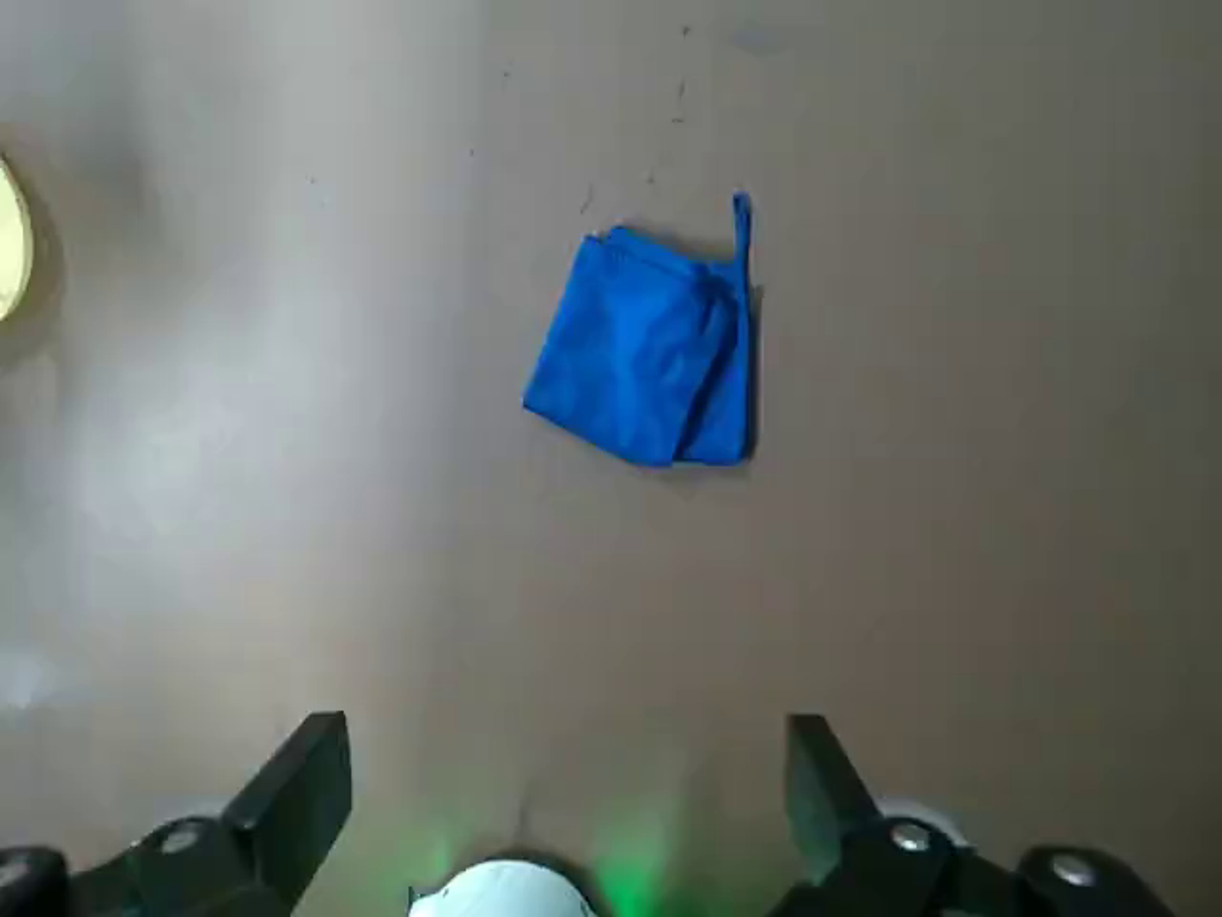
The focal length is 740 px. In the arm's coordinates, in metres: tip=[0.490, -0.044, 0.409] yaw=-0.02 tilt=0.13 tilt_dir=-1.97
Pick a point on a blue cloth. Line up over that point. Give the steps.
Blue cloth: at (650, 354)
Going straight down, the gripper lands at: (628, 411)
Offset right in the image ≈ 0.015 m
Offset up in the image ≈ 0.041 m
Image right, in the arm's axes = (cos(yaw), sin(yaw)) = (cos(-0.02), sin(-0.02)) = (1.000, -0.020)
Image up, in the arm's axes = (-sin(yaw), cos(yaw)) = (0.020, 1.000)
Move = offset right * image right + offset up * image up = 0.015 * (1.000, -0.020) + 0.041 * (0.020, 1.000) = (0.016, 0.041) m
New position = tip + move = (0.490, -0.044) + (0.016, 0.041) = (0.506, -0.003) m
Distance to move = sqrt(0.016^2 + 0.041^2) = 0.044 m
Lined up to begin with (within 0.02 m)? 0.044 >= 0.02, so no
